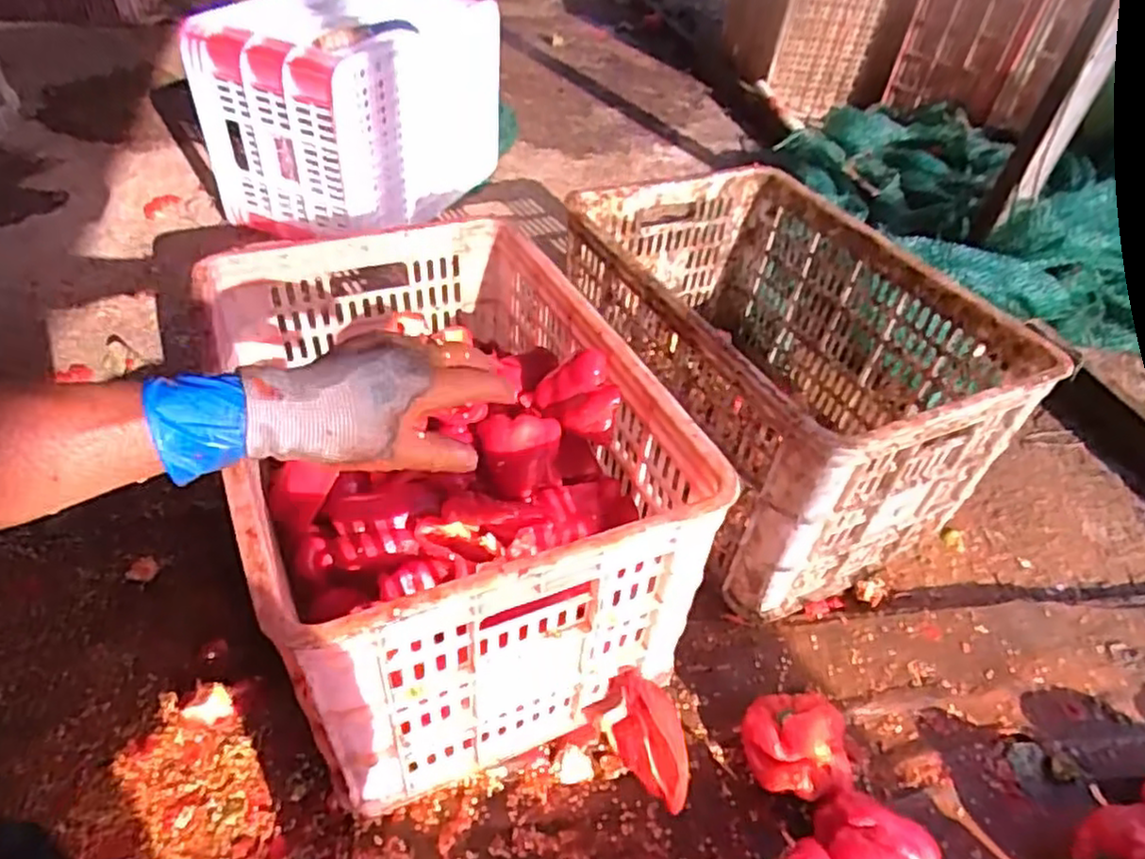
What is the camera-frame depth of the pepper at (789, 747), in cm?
65.6
